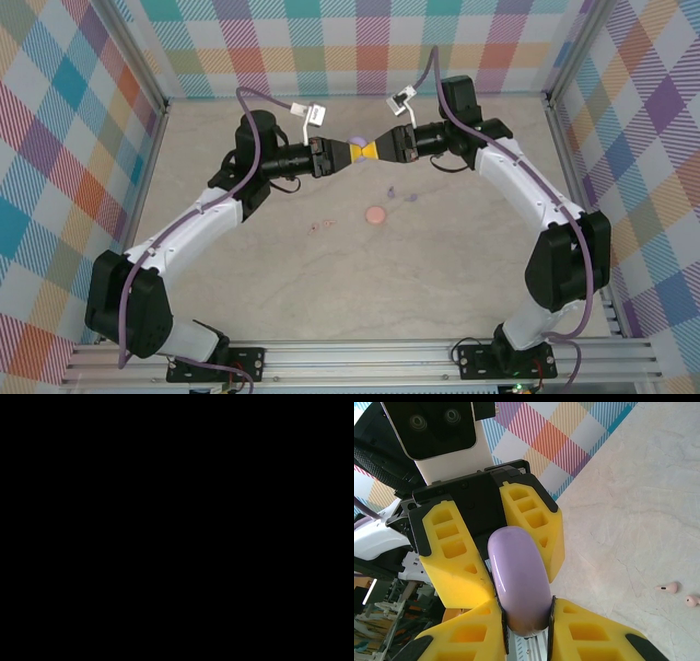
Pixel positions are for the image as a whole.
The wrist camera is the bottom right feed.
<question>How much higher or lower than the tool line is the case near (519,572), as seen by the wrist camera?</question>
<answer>2.5 cm up in the wrist view.</answer>
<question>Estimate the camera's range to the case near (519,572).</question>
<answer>7.8 cm, roughly.</answer>
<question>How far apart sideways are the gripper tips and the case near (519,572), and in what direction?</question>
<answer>0.3 cm left to line up with the case near (519,572).</answer>
